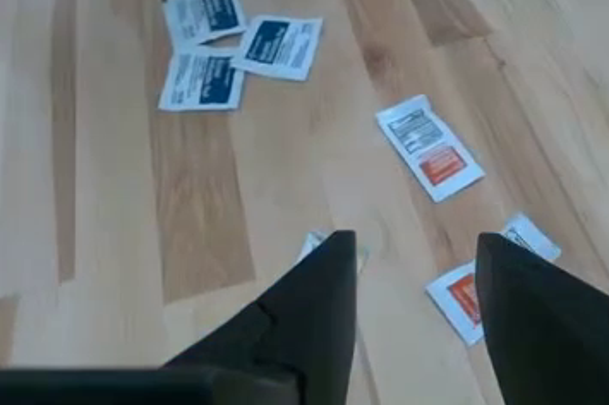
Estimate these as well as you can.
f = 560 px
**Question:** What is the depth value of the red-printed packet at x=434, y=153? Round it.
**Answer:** 30 centimeters

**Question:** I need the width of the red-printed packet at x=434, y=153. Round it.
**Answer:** 3 centimeters

